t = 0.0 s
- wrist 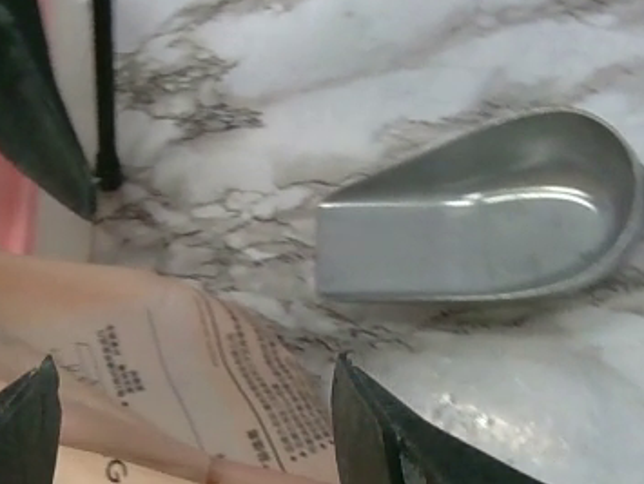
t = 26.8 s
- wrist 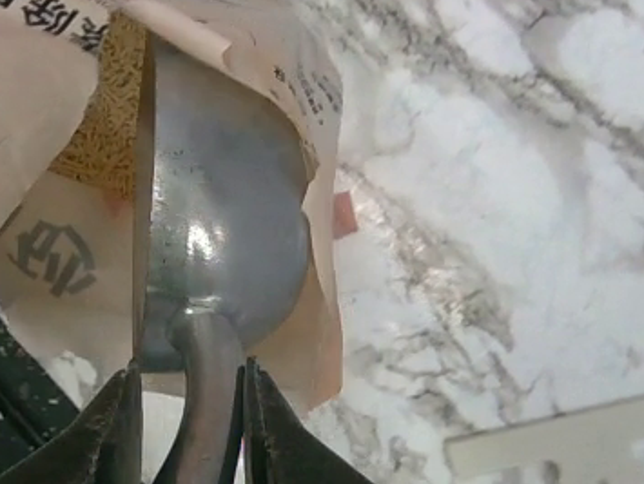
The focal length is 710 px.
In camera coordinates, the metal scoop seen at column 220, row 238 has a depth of 5.9 in.
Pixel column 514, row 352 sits 15.9 in from the camera.
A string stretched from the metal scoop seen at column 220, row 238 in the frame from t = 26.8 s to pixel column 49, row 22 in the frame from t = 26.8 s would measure 2.6 in.
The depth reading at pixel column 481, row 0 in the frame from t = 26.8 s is 14.9 in.
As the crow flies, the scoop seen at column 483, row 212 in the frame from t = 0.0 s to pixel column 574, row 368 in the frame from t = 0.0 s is 3.3 in.
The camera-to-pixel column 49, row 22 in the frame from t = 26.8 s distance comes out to 6.4 in.
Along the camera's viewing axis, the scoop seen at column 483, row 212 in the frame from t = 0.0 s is 13.6 in out.
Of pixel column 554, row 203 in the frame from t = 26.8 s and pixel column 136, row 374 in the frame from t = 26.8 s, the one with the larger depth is pixel column 554, row 203 in the frame from t = 26.8 s.
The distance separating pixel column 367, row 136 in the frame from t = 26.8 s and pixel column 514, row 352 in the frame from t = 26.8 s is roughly 5.6 in.
